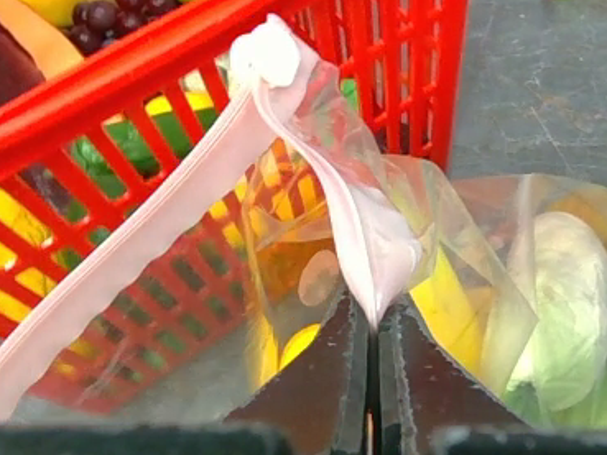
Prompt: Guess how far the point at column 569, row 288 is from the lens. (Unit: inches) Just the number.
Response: 11.4

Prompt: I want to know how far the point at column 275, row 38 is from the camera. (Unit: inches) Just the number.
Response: 6.4

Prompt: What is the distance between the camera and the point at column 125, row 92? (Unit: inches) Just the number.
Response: 8.8

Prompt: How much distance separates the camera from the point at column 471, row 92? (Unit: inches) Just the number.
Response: 19.5

